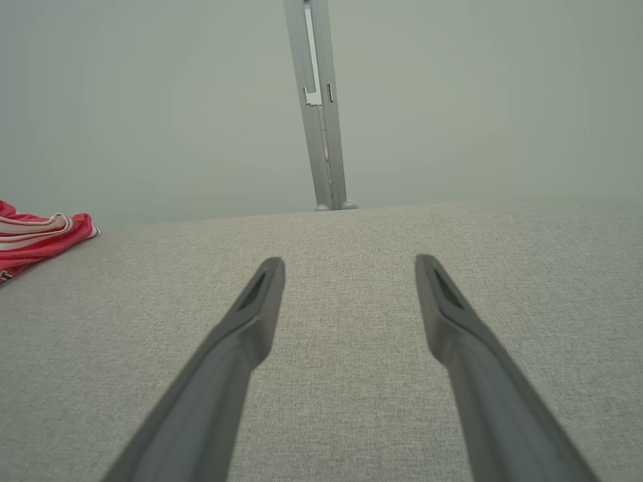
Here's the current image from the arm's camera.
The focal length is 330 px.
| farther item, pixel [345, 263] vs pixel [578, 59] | pixel [578, 59] |
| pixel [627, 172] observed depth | 70 cm |
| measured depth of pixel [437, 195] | 77 cm |
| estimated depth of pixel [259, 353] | 8 cm |
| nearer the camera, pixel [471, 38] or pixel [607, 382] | pixel [607, 382] |
